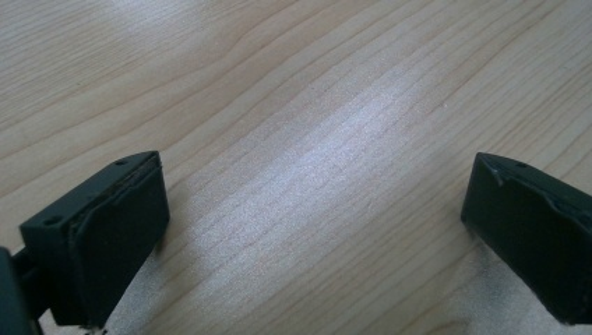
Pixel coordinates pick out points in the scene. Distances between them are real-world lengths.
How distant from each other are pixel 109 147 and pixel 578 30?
0.646 ft

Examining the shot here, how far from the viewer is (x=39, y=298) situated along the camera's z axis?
52mm

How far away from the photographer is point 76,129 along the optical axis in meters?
0.11

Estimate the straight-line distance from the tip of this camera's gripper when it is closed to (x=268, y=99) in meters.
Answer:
0.03

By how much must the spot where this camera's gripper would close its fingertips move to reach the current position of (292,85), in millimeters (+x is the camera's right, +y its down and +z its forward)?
(-11, -34, 5)

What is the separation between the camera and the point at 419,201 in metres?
0.10

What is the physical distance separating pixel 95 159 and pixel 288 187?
67 mm

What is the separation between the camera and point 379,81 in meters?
0.12

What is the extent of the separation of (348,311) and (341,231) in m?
0.02

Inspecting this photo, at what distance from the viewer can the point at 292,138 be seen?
0.11m

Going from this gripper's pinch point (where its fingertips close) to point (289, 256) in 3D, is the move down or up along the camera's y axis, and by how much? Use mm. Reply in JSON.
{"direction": "down", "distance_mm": 25}

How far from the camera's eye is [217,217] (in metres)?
0.10

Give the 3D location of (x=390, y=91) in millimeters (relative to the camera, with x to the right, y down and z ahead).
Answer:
(36, -30, 117)

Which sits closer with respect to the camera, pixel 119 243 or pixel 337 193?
pixel 119 243

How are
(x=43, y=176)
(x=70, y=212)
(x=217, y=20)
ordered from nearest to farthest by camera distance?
(x=70, y=212) → (x=43, y=176) → (x=217, y=20)

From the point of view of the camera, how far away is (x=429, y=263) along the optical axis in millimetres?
93

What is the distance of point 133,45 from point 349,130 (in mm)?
94

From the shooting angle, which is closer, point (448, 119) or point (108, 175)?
point (108, 175)

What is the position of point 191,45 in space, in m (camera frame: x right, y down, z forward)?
(-0.043, -0.050, 0.123)

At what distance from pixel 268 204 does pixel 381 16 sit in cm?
9.7

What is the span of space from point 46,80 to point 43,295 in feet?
0.32

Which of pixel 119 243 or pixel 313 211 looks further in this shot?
pixel 313 211

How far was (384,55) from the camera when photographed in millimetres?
124

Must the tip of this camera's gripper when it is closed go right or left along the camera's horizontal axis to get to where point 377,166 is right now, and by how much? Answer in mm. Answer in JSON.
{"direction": "right", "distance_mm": 18}

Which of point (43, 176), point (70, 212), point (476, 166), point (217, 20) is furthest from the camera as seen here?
point (217, 20)

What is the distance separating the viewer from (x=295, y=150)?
0.349ft

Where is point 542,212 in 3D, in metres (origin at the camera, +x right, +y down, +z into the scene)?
(0.052, 0.010, 0.064)
